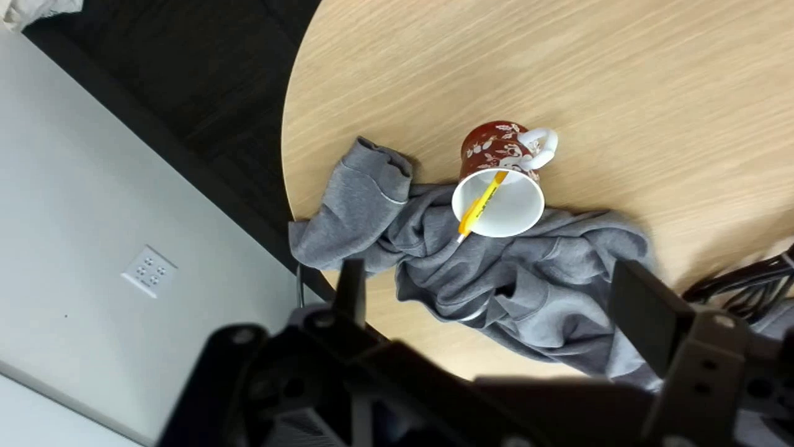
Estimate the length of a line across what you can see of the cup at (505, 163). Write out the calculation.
Actual span: about 12.4 cm
Edge pixels: (492, 236), (513, 123)
Span in pixels = sqrt((513 - 492)^2 + (236 - 123)^2) = 115 px
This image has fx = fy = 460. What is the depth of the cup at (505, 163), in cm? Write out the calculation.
Depth = focal length * actual span / span in pixels = 460 * 12.4 / 115 = 49.6 cm
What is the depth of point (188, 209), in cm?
156.6
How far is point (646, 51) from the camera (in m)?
0.43
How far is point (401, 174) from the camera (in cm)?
53.0
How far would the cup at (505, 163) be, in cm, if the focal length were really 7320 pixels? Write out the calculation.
Depth = focal length * actual span / span in pixels = 7320 * 12.4 / 115 = 789.3 cm
